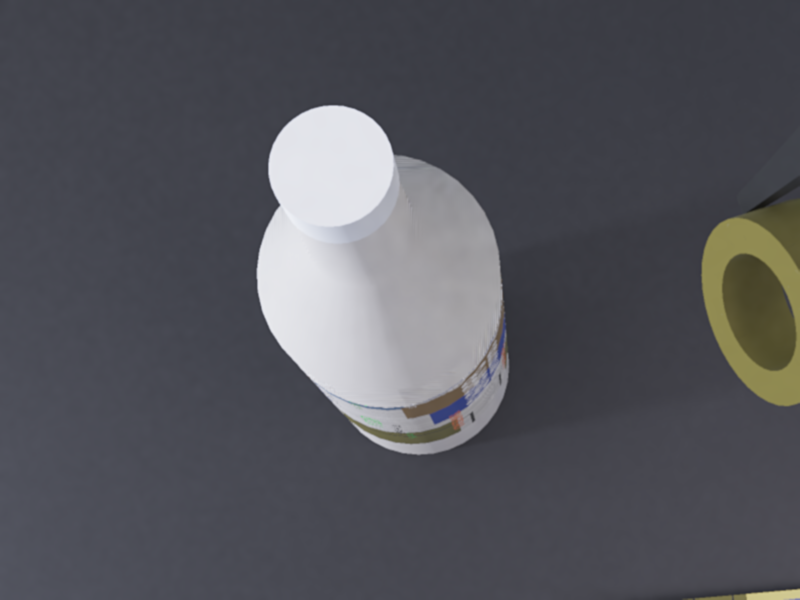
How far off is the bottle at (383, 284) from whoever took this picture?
42.9 centimeters.

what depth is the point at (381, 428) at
57.3 centimeters.

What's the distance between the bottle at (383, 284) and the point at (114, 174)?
29.5 centimeters.

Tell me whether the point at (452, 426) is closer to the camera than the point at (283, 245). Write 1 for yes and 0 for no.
0

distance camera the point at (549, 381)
65.7 centimeters.

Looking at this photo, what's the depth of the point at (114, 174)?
69.2 centimeters.

